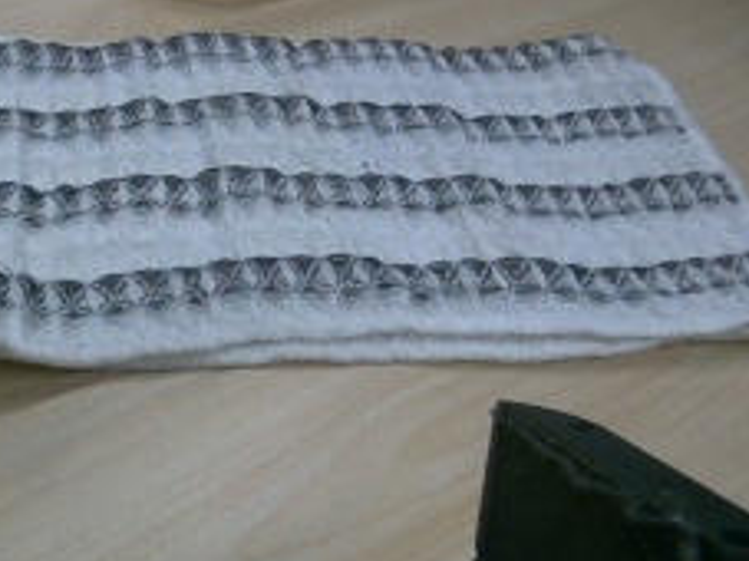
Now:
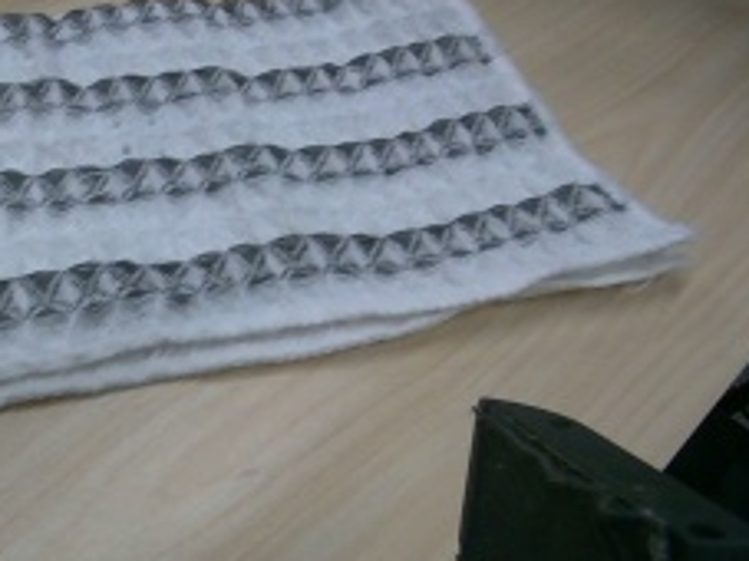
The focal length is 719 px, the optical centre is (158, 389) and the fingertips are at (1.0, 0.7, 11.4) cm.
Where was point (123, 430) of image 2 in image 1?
[371, 397]
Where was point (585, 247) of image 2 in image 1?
out of view
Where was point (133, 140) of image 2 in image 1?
[371, 157]
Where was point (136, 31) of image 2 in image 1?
[369, 65]
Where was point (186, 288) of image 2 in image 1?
[425, 288]
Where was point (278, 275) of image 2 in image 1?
[505, 288]
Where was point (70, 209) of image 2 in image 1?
[320, 208]
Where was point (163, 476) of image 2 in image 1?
[407, 440]
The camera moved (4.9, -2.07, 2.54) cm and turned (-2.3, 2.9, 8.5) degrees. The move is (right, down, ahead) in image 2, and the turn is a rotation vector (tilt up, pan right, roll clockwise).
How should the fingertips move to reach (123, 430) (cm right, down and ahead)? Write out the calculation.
Match in image 1: (371, 397)
Lens distortion: small
Without the rotation = (371, 397) rotated by (2.3, -2.9, -8.5) degrees = (329, 340)
Disparity in x = 329 - 123 = 206 px
Pixels from centre = 329 - 158 = 171 px
Depth = (focal length * move right - pixels from centre * move ahead) / disparity = (719 * 4.9 - 171 * 2.54) / 206 = (3523.1 - 434.34) / 206 = 3088.76 / 206 = 15.0 cm
Right of the camera = (x - centre x) * depth / focal length = (123 - 158) * 15.0 / 719 = -0.7 cm
Down from the camera = (y - centre y) * depth / focal length = (430 - 389) * 15.0 / 719 = 0.9 cm
Offset = (right, down, depth) - fingertips = (-0.7, 0.9, 15.0) - (1.0, 0.7, 11.4) = (-1.7, 0.2, 3.6) cm
Between the fingers? no
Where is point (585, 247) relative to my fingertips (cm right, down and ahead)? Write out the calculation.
Match in image 1: out of view, so can't triangulate
Depth ~ 17.9 cm
Right of the camera = (x - centre x) * depth / focal length = (585 - 158) * 17.9 / 719 = 10.6 cm
Down from the camera = (y - centre y) * depth / focal length = (247 - 389) * 17.9 / 719 = -3.5 cm
Offset = (right, down, depth) - fingertips = (10.6, -3.5, 17.9) - (1.0, 0.7, 11.4) = (9.6, -4.2, 6.5) cm
Between the fingers? no
